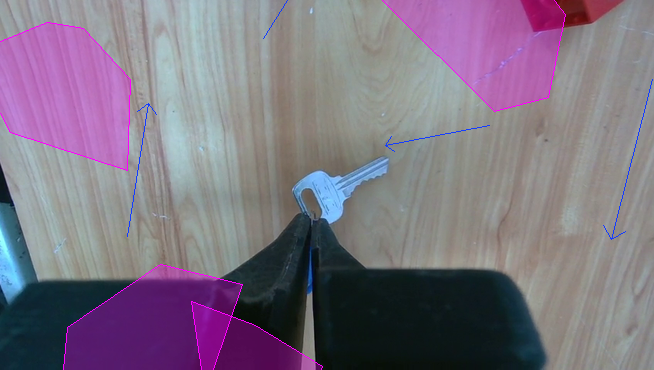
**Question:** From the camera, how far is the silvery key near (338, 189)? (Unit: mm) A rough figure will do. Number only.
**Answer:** 163

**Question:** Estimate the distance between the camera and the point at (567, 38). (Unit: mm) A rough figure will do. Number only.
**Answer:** 163

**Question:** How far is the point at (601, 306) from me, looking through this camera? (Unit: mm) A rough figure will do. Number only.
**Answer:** 225

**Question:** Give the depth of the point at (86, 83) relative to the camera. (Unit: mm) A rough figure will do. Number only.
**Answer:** 139

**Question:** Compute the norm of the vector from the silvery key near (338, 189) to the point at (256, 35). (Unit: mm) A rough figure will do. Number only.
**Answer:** 79

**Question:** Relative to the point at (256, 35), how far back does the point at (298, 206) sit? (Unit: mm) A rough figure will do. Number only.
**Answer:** 28

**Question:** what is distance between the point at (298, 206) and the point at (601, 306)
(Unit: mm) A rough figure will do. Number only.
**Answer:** 223

